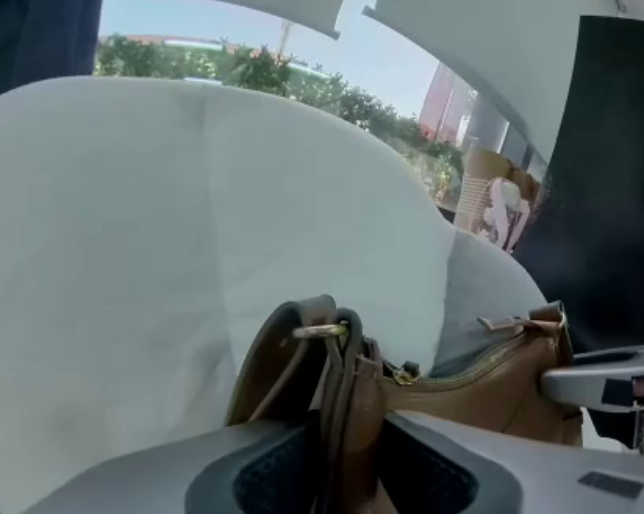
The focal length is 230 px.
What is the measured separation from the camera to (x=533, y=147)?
67.8 cm

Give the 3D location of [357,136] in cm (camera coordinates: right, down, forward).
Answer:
(2.6, -9.8, 18.2)

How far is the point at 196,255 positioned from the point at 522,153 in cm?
117.5

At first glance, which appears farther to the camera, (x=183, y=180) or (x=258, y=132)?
(x=258, y=132)

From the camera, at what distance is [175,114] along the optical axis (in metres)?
0.125

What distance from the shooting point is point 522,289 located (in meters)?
0.221

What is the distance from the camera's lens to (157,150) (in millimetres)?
114

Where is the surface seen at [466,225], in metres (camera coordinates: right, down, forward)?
(0.398, -0.098, 0.587)

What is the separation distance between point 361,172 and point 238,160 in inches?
3.39

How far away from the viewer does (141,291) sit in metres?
0.097

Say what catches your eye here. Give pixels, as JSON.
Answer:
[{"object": "window", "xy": [244, 39]}]

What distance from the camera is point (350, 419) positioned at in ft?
0.250

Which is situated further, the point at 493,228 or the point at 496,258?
the point at 493,228

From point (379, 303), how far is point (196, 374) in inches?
4.64

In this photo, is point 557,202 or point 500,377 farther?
point 557,202

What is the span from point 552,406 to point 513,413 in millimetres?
45

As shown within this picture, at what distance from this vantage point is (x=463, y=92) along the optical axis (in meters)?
0.556

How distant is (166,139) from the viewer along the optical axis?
0.119 meters
